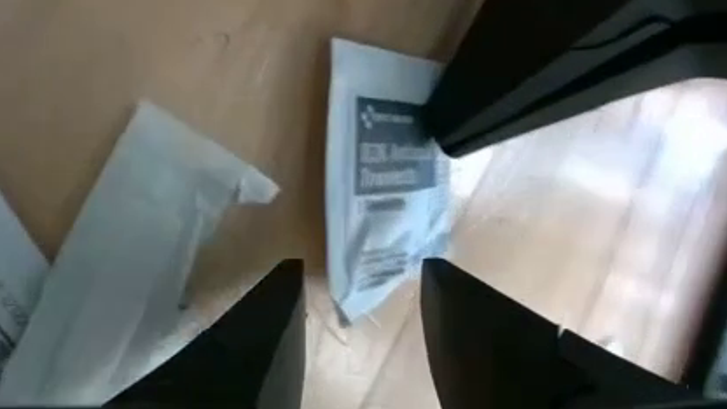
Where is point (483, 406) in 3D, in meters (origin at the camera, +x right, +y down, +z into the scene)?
(0.016, 0.028, 0.080)

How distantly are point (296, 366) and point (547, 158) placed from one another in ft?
0.44

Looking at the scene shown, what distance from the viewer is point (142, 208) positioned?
0.09 meters

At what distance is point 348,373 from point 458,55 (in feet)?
0.26

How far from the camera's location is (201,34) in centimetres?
9.0

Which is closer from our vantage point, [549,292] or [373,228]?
[373,228]

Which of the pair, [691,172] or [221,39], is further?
[691,172]

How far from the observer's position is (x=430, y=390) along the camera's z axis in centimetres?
17.1

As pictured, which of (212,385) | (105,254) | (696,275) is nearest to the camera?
(212,385)

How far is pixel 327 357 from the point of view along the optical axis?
5.21 inches

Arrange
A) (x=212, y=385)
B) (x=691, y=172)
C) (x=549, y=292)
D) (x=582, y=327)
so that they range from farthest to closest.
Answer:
(x=691, y=172)
(x=582, y=327)
(x=549, y=292)
(x=212, y=385)

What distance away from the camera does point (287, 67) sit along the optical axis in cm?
10.5

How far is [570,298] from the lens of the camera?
0.24 meters

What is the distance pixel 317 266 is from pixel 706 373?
0.42 metres

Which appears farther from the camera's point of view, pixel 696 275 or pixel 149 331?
pixel 696 275

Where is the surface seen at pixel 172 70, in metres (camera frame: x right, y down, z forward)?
(-0.030, -0.021, 0.088)

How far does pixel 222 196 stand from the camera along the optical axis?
0.329 feet

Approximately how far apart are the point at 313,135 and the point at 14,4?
0.06 metres

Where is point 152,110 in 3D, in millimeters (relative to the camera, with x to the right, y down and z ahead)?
(-33, -15, 87)

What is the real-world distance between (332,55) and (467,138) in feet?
0.14

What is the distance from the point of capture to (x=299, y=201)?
0.376ft

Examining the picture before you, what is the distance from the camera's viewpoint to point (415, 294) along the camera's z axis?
0.15 metres
